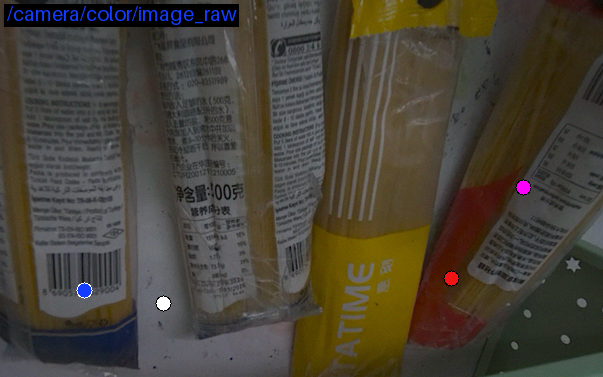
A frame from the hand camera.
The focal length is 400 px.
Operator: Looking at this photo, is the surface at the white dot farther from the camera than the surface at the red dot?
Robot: No
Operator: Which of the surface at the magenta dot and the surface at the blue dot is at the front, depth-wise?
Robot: surface at the blue dot
